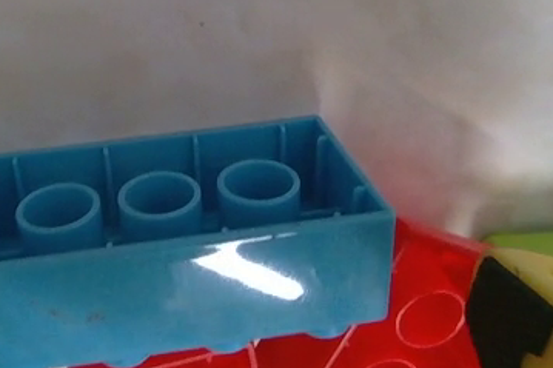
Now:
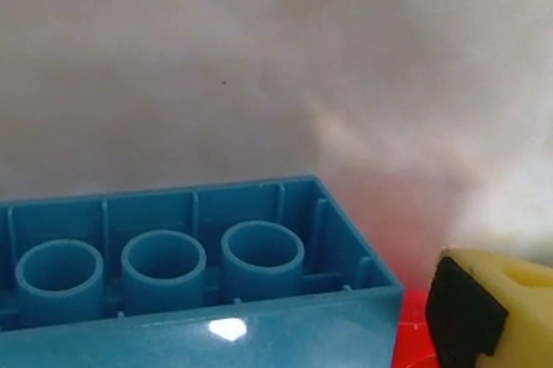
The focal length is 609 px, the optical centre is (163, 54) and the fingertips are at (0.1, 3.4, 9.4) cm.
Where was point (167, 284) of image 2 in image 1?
[159, 218]
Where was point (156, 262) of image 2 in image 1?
[152, 200]
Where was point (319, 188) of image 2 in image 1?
[320, 126]
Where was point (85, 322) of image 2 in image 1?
[77, 252]
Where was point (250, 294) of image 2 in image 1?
[240, 224]
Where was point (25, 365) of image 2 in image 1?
[20, 293]
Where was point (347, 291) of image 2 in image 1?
[336, 217]
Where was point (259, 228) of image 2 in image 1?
[256, 166]
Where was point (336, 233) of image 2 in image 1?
[335, 167]
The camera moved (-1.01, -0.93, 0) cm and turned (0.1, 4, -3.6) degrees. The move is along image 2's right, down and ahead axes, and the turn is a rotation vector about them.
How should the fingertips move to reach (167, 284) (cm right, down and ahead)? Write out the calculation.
In image 1: (159, 218)
Lens distortion: small
Corrected for the turn = (159, 218) rotated by (-0.1, -4, 3.6) degrees = (106, 218)
Parallax in y = 218 - 284 = -66 px
Pixels from centre = 218 - 54 = 164 px
Depth = (focal length × move down - pixels from centre × move ahead) / parallax = (609 × (-0.93) - 164 × 0) / (-66) = (-566.37 - 0) / (-66) = -566.37 / (-66) = 8.6 cm
Right of the camera = (x - centre x) × depth / focal length = (167 - 163) × 8.6 / 609 = 0.1 cm
Down from the camera = (y - centre y) × depth / focal length = (284 - 54) × 8.6 / 609 = 3.2 cm
From the fingertips = (right, down, depth) - fingertips = (0.1, 3.2, 8.6) - (0.1, 3.4, 9.4) = (0.0, -0.2, -0.8) cm
Would closing now pinch that exact spot? yes
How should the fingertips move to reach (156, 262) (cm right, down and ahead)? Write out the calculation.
In image 1: (152, 200)
Lens distortion: small
Corrected for the turn = (152, 200) rotated by (-0.1, -4, 3.6) degrees = (100, 199)
Parallax in y = 199 - 262 = -63 px
Pixels from centre = 199 - 54 = 145 px
Depth = (focal length × move down - pixels from centre × move ahead) / parallax = (609 × (-0.93) - 145 × 0) / (-63) = (-566.37 - 0) / (-63) = -566.37 / (-63) = 9.0 cm
Right of the camera = (x - centre x) × depth / focal length = (156 - 163) × 9.0 / 609 = -0.1 cm
Down from the camera = (y - centre y) × depth / focal length = (262 - 54) × 9.0 / 609 = 3.1 cm
From the fingertips = (right, down, depth) - fingertips = (-0.1, 3.1, 9.0) - (0.1, 3.4, 9.4) = (-0.2, -0.3, -0.4) cm
Would closing now pinch that exact spot? yes
